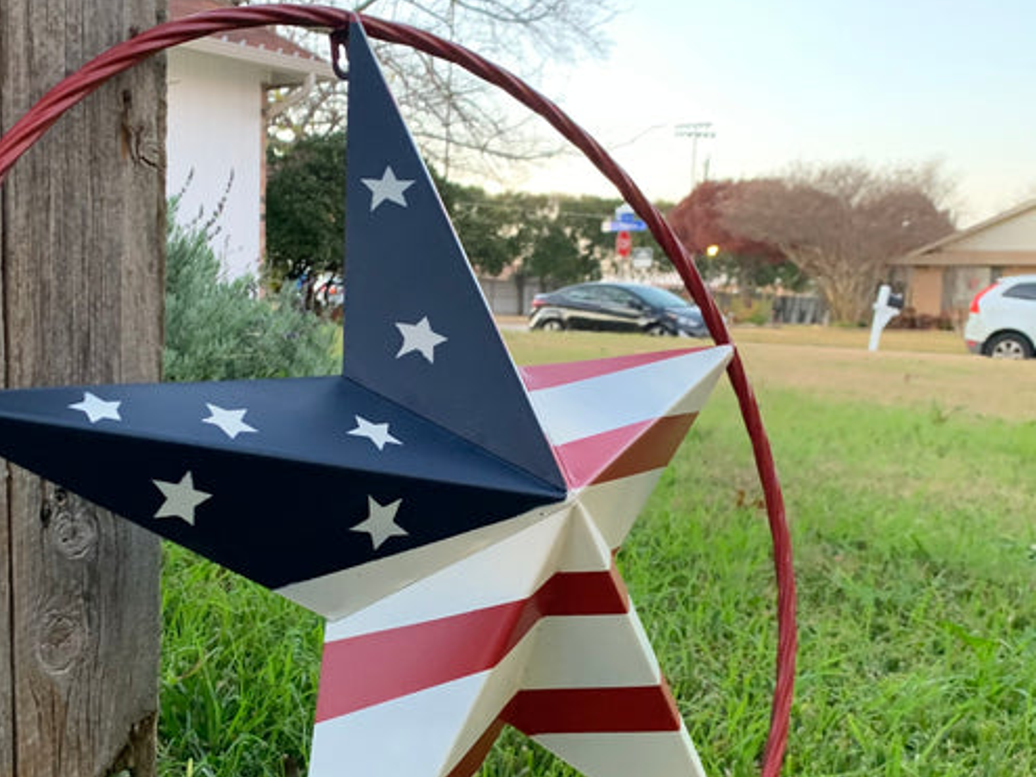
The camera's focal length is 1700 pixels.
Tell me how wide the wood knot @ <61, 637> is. about 3.2 centimetres
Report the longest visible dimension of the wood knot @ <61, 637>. about 4.7 centimetres
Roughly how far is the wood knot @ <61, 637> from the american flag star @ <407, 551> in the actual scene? about 24.9 centimetres
